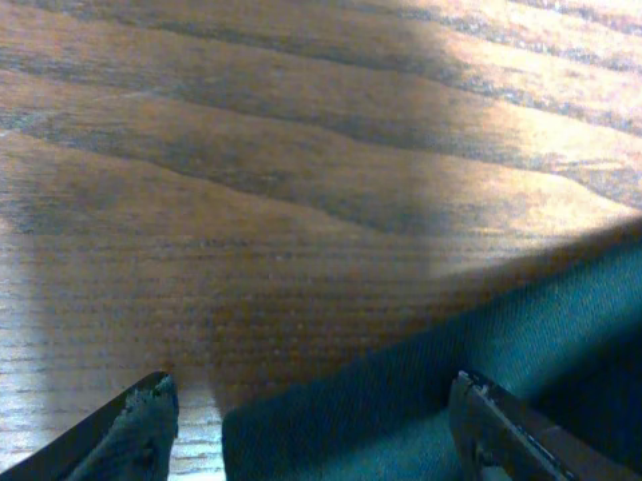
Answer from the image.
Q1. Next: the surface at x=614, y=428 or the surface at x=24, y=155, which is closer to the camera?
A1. the surface at x=24, y=155

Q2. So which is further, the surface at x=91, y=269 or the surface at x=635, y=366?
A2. the surface at x=635, y=366

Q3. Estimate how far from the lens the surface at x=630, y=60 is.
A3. approximately 11.4 cm

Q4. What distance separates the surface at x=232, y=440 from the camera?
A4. approximately 10.0 cm

